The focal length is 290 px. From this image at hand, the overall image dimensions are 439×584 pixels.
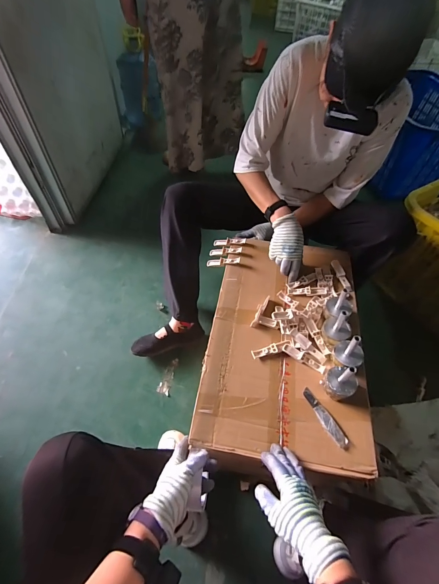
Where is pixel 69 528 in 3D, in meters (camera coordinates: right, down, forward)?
(-0.210, 0.332, 0.407)

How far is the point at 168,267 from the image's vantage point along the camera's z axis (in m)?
0.977

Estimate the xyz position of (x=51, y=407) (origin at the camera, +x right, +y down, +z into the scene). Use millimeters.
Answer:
(-517, 355, 891)

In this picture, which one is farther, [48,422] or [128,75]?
[128,75]

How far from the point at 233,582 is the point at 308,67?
1.255 metres

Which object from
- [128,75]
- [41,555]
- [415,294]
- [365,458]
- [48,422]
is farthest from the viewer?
[128,75]

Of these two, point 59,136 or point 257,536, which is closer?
point 257,536

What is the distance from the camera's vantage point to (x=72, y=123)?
1.231 meters

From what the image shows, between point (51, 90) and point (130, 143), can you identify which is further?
point (130, 143)

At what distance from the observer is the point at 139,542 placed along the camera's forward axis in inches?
15.60

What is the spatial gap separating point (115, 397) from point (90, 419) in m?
0.088

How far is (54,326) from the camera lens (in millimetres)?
1042

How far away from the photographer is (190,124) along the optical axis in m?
1.403

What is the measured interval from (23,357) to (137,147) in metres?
1.543

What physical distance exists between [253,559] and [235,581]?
61 mm

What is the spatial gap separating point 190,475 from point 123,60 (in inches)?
89.70

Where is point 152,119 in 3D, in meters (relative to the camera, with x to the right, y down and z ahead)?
(-0.428, -1.100, 1.852)

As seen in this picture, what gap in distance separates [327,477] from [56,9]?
1.762 metres

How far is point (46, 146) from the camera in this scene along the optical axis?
1.092 metres

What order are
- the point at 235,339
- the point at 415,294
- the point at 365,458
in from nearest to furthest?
the point at 365,458 < the point at 235,339 < the point at 415,294

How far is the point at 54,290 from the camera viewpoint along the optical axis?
3.721 ft

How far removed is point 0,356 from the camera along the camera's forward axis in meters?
0.982

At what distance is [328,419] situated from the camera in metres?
0.583
